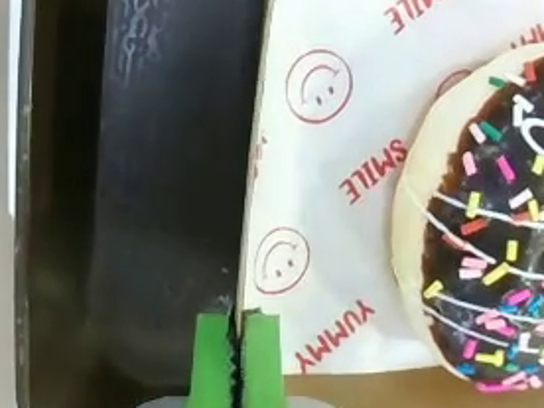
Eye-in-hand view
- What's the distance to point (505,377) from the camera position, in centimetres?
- Somewhere near 18.3 cm.
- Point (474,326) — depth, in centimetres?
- It's about 17.3 cm away.
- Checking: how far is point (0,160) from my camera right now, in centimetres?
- Close to 40.0 cm.
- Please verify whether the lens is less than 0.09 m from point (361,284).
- nope
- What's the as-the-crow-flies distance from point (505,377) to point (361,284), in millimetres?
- About 48 mm apart.
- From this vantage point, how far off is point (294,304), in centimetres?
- Estimated at 17.8 cm.
